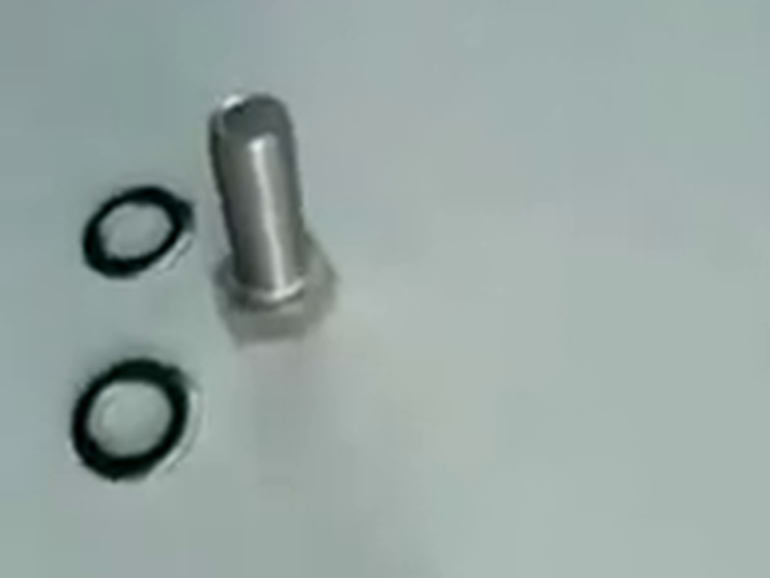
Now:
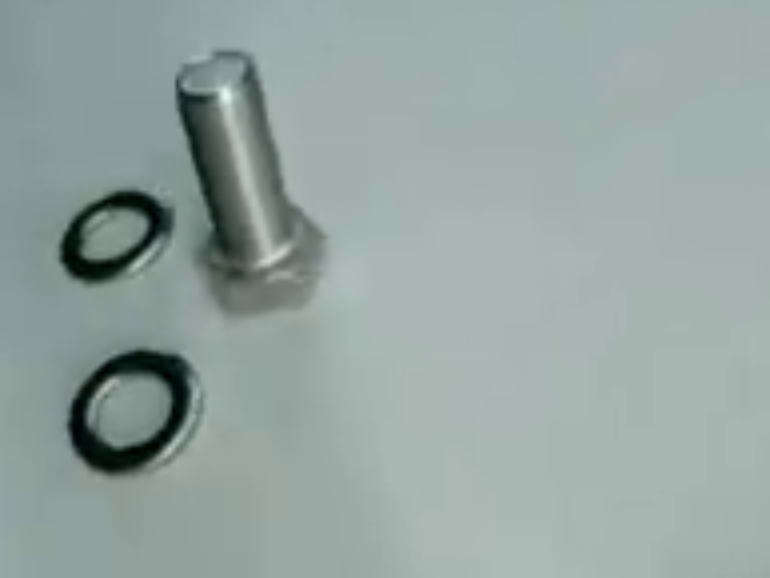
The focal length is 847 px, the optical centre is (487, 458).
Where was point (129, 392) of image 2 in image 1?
[132, 400]
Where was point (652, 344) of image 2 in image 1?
[635, 433]
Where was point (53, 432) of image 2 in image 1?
[56, 428]
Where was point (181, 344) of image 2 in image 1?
[187, 358]
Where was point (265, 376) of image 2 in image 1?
[264, 404]
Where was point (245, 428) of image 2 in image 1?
[239, 454]
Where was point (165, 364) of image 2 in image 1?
[170, 377]
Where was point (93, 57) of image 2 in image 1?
[141, 31]
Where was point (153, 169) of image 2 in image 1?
[181, 169]
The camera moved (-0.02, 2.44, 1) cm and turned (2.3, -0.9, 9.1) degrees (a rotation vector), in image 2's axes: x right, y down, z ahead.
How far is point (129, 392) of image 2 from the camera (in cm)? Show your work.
Same point in image 1: (132, 400)
Lens distortion: too large to triangulate
Depth by eye ≈ 20.0 cm
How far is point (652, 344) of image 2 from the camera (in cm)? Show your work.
Same point in image 1: (635, 433)
Lens distortion: small
Without the rotation = (635, 433) rotated by (-2.3, 0.9, -9.1) degrees = (645, 443)
Shift in y = 443 − 344 = 99 px
Pixels from centre = 443 − 458 = -15 px
Depth = (focal length × move down − pixels from centre × move ahead) ÷ shift = (847 × 2.44 − (-15) × 1) ÷ 99 = (2066.68 − (-15)) ÷ 99 = 2081.68 ÷ 99 = 21.0 cm
